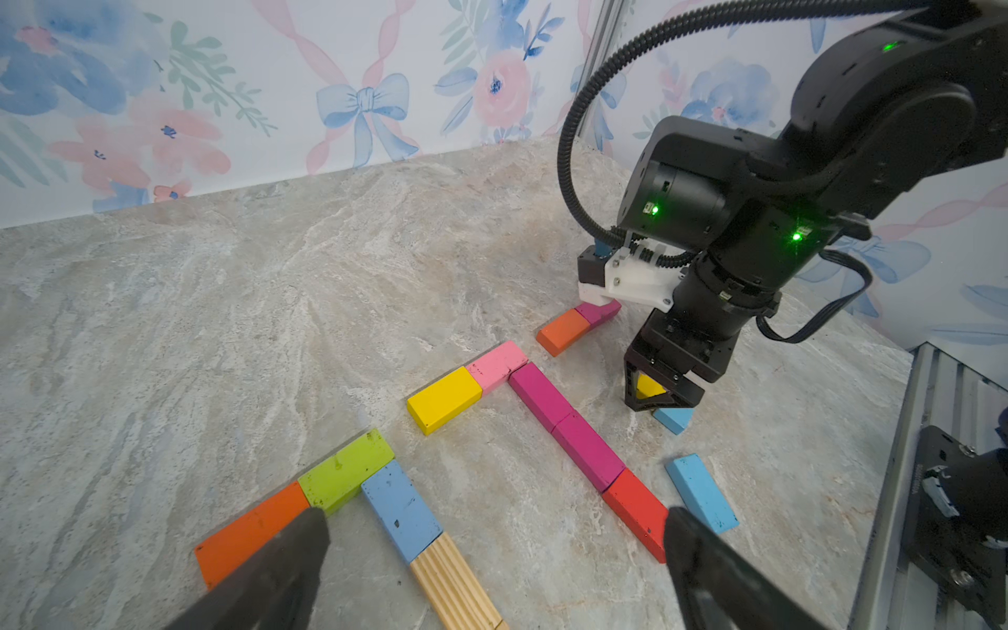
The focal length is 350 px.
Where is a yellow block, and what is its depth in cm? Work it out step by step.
Pixel: (442, 401)
Edge pixels: (414, 419), (473, 379)
Apparent span = sqrt((473 - 414)^2 + (419 - 379)^2) = 71 px
Physical span ≈ 6.1 cm
Distance from the camera = focal length * physical span / apparent span = 350 * 6.1 / 71 = 30.1 cm
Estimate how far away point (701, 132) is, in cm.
21.3
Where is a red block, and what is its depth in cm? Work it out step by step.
Pixel: (638, 508)
Edge pixels: (630, 529), (660, 502)
Apparent span = sqrt((660 - 630)^2 + (529 - 502)^2) = 40 px
Physical span ≈ 3.2 cm
Distance from the camera = focal length * physical span / apparent span = 350 * 3.2 / 40 = 28.0 cm
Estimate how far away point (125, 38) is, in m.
0.337
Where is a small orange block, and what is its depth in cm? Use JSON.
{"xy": [229, 547], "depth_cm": 21.5}
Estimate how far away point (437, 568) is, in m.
0.229
